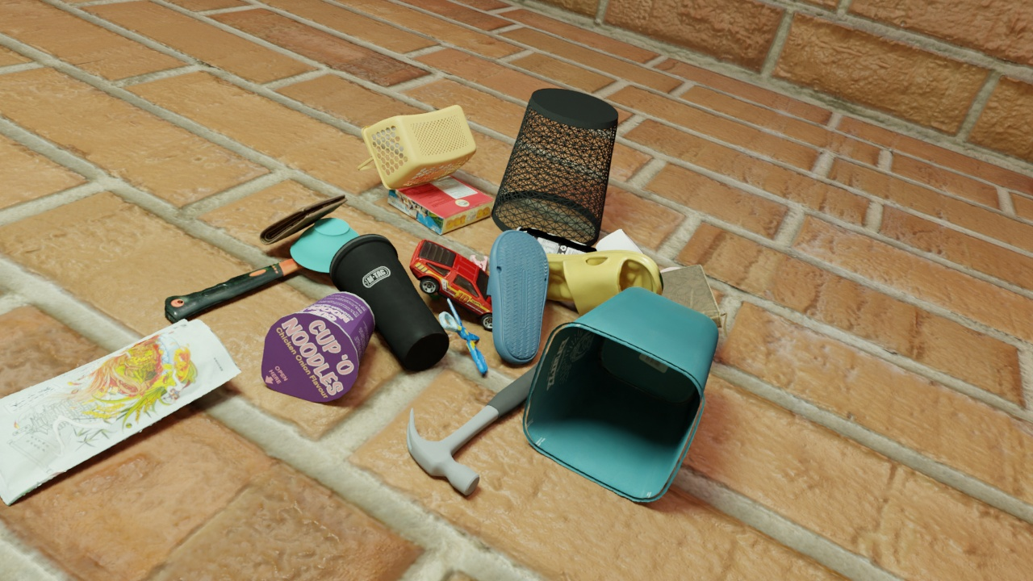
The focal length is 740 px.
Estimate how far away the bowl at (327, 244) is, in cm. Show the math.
Edge pixels: (342, 219), (303, 267)
Real span across the view ~ 9.6 cm
Span in the image = sqrt((342 - 303)**2 + (267 - 219)**2) = 62 px
Distance = focal length * real span / span in the image = 740 * 9.6 / 62 = 114.6 cm
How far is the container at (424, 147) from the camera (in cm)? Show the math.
Edge pixels: (358, 167), (475, 143)
Real span across the view ~ 22.5 cm
Span in the image = sqrt((475 - 358)**2 + (167 - 143)**2) = 119 px
Distance = focal length * real span / span in the image = 740 * 22.5 / 119 = 139.9 cm
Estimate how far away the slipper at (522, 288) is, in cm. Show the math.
Edge pixels: (522, 231), (511, 363)
Real span across the view ~ 19.7 cm
Span in the image = sqrt((522 - 511)**2 + (363 - 231)**2) = 132 px
Distance = focal length * real span / span in the image = 740 * 19.7 / 132 = 110.4 cm
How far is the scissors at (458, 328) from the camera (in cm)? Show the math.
Edge pixels: (441, 312), (487, 372)
Real span across the view ~ 10.7 cm
Span in the image = sqrt((487 - 441)**2 + (372 - 312)**2) = 76 px
Distance = focal length * real span / span in the image = 740 * 10.7 / 76 = 104.2 cm
